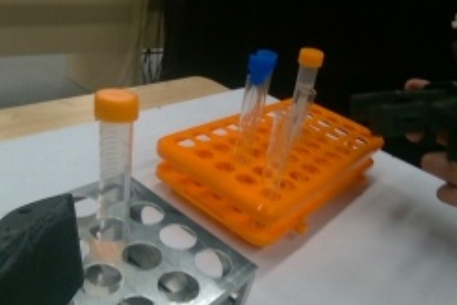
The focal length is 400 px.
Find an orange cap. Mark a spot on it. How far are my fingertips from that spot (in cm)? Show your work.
Where the fingertips would meet: at (271, 208), depth ≈ 11.2 cm
Orange cap: at (116, 110), depth ≈ 18.8 cm
Ahead = object depth - fingertip depth = 18.8 - 11.2 = 7.6 cm
Right of the fingertips ≈ -6.5 cm
Down from the fingertips ≈ -4.4 cm
Straight-line distance = √(ahead² + right² + down²) = √(7.6² + (-6.5)² + (-4.4)²) = 10.9 cm
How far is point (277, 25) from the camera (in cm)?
127.3
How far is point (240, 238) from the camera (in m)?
0.330
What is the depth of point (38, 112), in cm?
47.0
